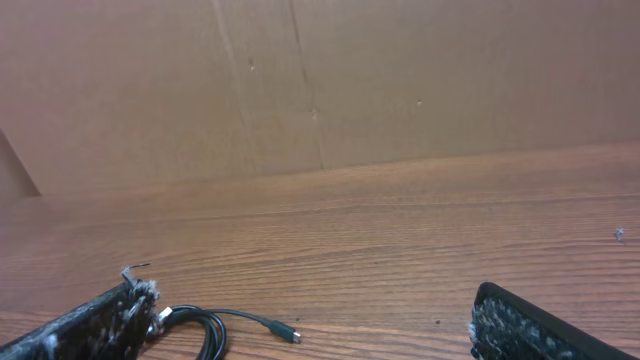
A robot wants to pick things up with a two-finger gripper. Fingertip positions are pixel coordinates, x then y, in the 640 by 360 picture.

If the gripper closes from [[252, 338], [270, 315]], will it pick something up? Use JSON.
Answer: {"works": true}

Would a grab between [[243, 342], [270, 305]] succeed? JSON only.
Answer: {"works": true}

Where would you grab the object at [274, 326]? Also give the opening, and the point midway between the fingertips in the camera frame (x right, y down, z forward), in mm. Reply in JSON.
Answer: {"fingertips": [[248, 335], [266, 311]], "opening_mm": 31, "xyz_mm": [-61, 148, 332]}

